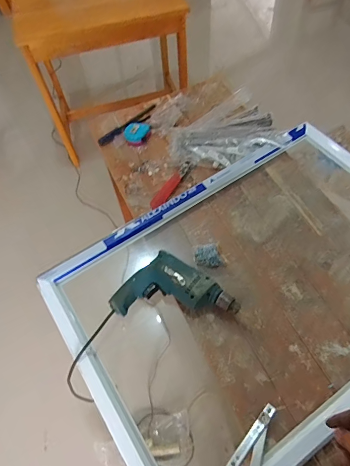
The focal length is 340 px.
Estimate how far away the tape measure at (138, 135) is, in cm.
102.3
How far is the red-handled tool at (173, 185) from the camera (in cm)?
91.4
